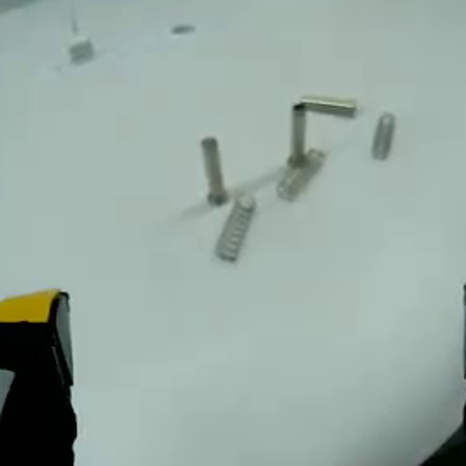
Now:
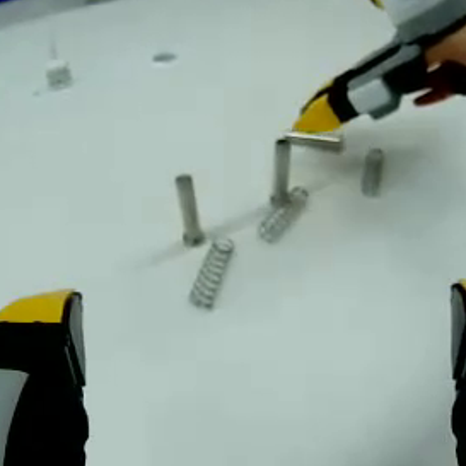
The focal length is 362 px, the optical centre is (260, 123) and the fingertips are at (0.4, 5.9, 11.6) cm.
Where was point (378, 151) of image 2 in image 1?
[389, 116]
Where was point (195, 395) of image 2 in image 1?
[220, 343]
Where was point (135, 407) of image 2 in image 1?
[163, 357]
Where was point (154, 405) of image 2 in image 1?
[181, 355]
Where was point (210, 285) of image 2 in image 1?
[234, 240]
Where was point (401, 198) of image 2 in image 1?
[413, 163]
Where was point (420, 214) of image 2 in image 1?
[430, 177]
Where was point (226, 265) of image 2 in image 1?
[248, 222]
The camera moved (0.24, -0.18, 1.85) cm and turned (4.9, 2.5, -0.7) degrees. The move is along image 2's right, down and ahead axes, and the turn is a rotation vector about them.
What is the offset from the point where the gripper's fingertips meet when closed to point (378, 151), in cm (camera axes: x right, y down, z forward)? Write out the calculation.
Match in image 1: (389, 116)
Lens distortion: small
Corrected for the turn = (389, 116) rotated by (-4.9, -2.5, 0.7) degrees = (372, 148)
Disparity in x = 372 - 378 = -6 px, too small to triangulate
Depth ≈ 32.9 cm
Right of the camera ≈ 11.1 cm
Down from the camera ≈ 2.6 cm
From the fingertips = (right, down, depth) - fingertips = (11.1, 2.6, 32.9) - (0.4, 5.9, 11.6) = (10.7, -3.3, 21.3) cm
Between the fingers? no
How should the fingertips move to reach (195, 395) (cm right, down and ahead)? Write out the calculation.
Match in image 1: (220, 343)
Lens distortion: too large to triangulate
Depth ≈ 15.4 cm
Right of the camera ≈ -3.5 cm
Down from the camera ≈ 14.8 cm
From the fingertips = (right, down, depth) - fingertips = (-3.5, 14.8, 15.4) - (0.4, 5.9, 11.6) = (-3.9, 8.9, 3.8) cm
Between the fingers? no
